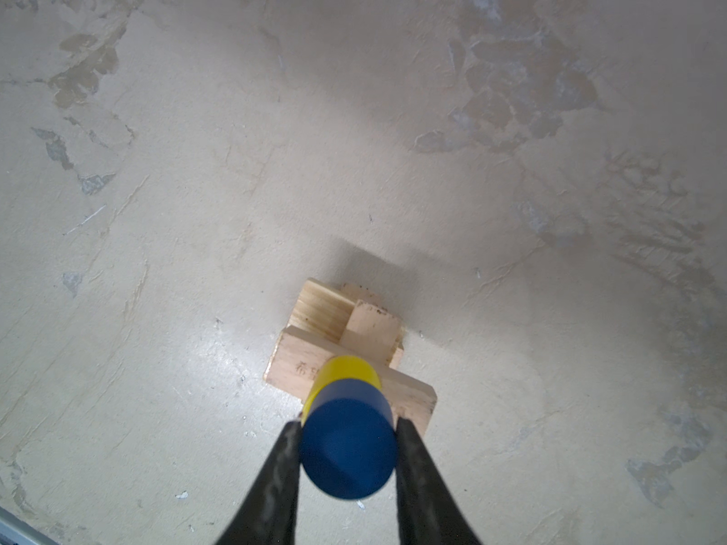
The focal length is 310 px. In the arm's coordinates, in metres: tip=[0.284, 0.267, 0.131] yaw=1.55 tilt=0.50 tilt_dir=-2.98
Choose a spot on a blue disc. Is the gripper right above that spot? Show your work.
Blue disc: at (348, 447)
Spot straight below the gripper: (344, 443)
Gap right in the image: about 0.002 m
Gap up in the image: about 0.001 m
Image right, in the arm's axes = (cos(yaw), sin(yaw)) = (cos(1.55), sin(1.55)) = (0.021, 1.000)
Image up, in the arm's axes = (-sin(yaw), cos(yaw)) = (-1.000, 0.021)
Move = gap right * image right + gap up * image up = 0.002 * (0.021, 1.000) + 0.001 * (-1.000, 0.021) = (-0.001, 0.002) m
Target = tip + move = (0.284, 0.267) + (-0.001, 0.002) = (0.283, 0.269) m
Length of the move = sqrt((-0.001)^2 + 0.002^2) = 0.002 m
Lined up (within 0.02 m)? 0.002 < 0.02, so yes
